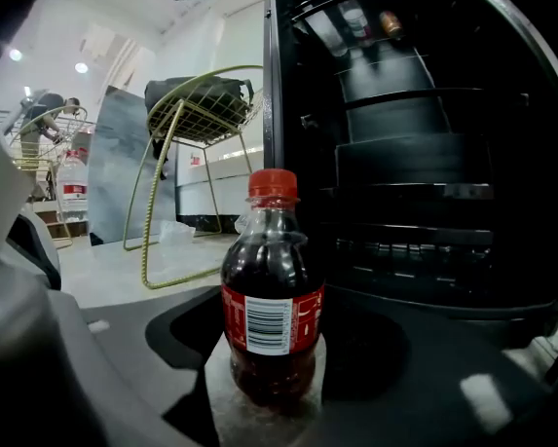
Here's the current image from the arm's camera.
**Question:** Between point (296, 303) and point (209, 234), which is at greater depth? Tell me briefly.
**Answer:** Point (209, 234), by depth.

**Question:** I need to know: is point (201, 110) over 5.6 inches from the camera? Reply YES or NO.
**Answer:** YES

**Question:** farther from camera: point (174, 199) or point (203, 111)? Tell me briefly.
**Answer:** It would be point (174, 199).

**Question:** Can you tell how far point (232, 84) is from the camera (inches)? Tell me briefly.
**Answer:** Point (232, 84) sits about 14.2 inches away.

